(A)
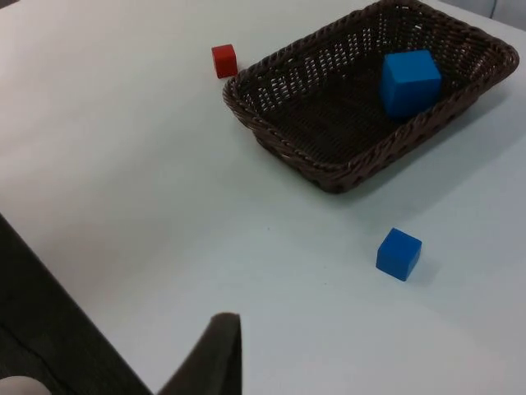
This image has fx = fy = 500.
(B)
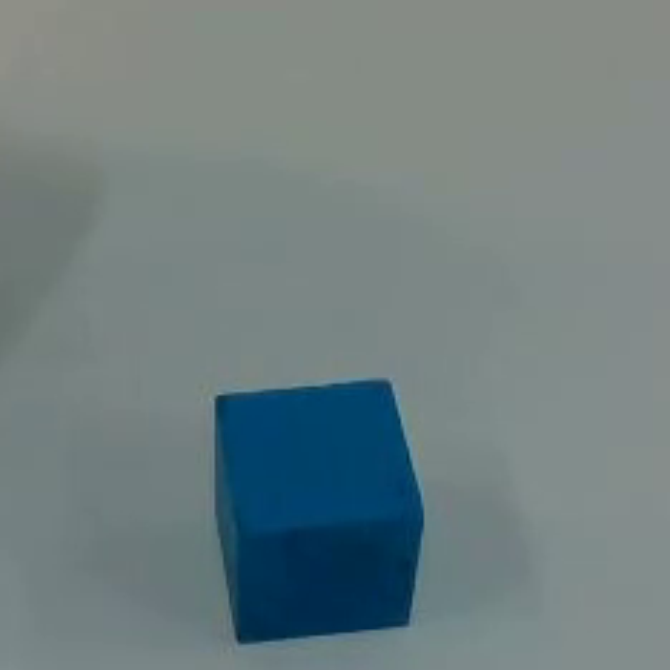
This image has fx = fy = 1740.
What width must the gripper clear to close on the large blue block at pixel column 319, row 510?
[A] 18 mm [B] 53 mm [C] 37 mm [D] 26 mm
B
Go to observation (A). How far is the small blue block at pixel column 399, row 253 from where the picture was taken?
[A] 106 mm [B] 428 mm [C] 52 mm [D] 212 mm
B
